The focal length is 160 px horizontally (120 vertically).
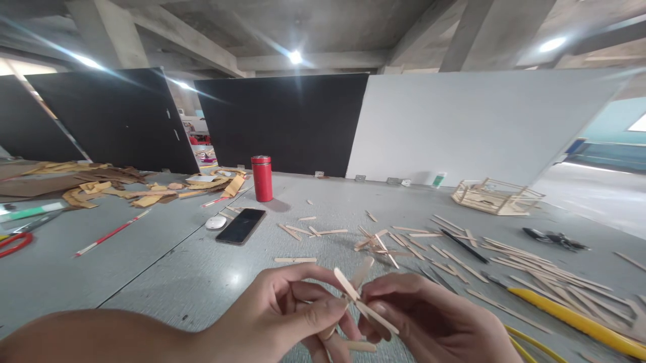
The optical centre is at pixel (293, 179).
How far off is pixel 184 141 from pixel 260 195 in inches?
21.41

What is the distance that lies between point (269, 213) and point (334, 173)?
1.661 feet

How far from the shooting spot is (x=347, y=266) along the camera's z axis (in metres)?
0.35

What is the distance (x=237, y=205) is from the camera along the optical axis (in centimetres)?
59.6

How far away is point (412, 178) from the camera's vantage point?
0.84 m

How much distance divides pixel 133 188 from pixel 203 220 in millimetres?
501

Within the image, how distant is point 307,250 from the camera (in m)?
0.39

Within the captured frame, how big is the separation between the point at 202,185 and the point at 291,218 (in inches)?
18.93

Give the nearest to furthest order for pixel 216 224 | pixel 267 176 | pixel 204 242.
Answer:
1. pixel 204 242
2. pixel 216 224
3. pixel 267 176

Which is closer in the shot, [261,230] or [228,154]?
[261,230]

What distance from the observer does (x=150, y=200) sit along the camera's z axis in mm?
591

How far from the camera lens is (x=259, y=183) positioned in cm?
59.0

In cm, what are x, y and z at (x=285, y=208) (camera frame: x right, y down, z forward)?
(-2.9, 13.5, 57.5)

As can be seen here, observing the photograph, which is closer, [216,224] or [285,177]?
[216,224]

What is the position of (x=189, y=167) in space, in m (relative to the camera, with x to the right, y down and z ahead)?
(-0.560, -0.086, 0.878)

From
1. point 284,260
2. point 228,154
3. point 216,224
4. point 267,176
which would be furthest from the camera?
point 228,154

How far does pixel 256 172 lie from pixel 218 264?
35.4cm

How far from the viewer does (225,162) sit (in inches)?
41.34

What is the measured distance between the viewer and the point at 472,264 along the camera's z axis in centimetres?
36.9

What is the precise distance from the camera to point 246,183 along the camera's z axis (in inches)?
31.64

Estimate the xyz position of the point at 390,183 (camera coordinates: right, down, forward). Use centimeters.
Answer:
(50.2, 2.4, 85.1)

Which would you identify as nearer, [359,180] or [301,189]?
[301,189]

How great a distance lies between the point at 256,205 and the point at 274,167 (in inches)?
17.76
